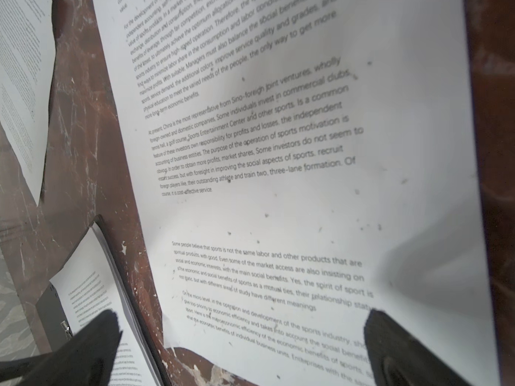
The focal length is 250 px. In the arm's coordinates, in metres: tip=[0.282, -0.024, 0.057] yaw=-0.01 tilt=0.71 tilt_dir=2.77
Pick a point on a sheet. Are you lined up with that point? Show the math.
Sheet: at (289, 66)
Going straight down, the gripper lands at: (294, 263)
Gap right in the picture ≈ -0.008 m
Gap up in the picture ≈ 0.091 m
Picture right, in the arm's axes = (cos(yaw), sin(yaw)) = (cos(-0.01), sin(-0.01)) = (1.000, -0.010)
Picture up, in the arm's axes = (-sin(yaw), cos(yaw)) = (0.010, 1.000)
Move = gap right × picture right + gap up × picture up = -0.008 × (1.000, -0.010) + 0.091 × (0.010, 1.000) = (-0.007, 0.091) m
New position = tip + move = (0.282, -0.024) + (-0.007, 0.091) = (0.275, 0.067) m
Length of the move = √((-0.007)² + 0.091²) = 0.091 m
Lined up (within 0.02 m)? 0.091 ≥ 0.02, so no
